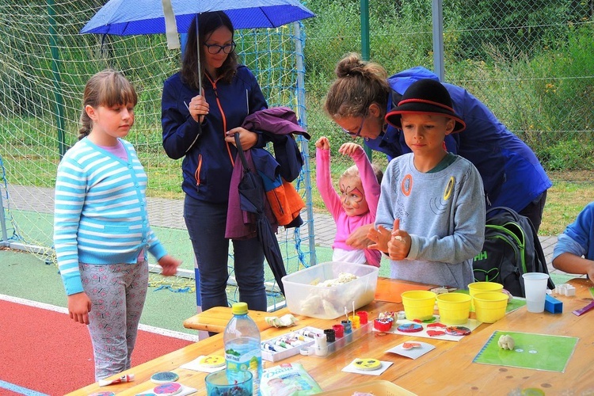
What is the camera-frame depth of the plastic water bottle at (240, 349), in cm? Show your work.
Edges: (246, 303), (252, 395)
True span parallel to the image plane ≈ 25.4 cm
Apparent span = √((252 - 246)² + (395 - 303)²) = 92 px
Focal length ≈ 680 px
Depth = focal length · true span / apparent span = 680 · 25.4 / 92 = 187.7 cm
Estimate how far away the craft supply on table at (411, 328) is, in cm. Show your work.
Edges: (396, 328), (423, 328)
True span parallel to the image plane ≈ 8.4 cm
Apparent span = 423 - 396 = 27 px
Depth = focal length · true span / apparent span = 680 · 8.4 / 27 = 211.6 cm
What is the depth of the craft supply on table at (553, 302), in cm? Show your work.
Edges: (550, 295), (550, 313)
True span parallel to the image plane ≈ 6.1 cm
Apparent span = 313 - 295 = 18 px
Depth = focal length · true span / apparent span = 680 · 6.1 / 18 = 230.4 cm
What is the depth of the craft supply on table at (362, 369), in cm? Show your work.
Edges: (341, 370), (392, 362)
True span parallel to the image plane ≈ 14.3 cm
Apparent span = √((392 - 341)² + (370 - 362)²) = 52 px
Depth = focal length · true span / apparent span = 680 · 14.3 / 52 = 187.0 cm
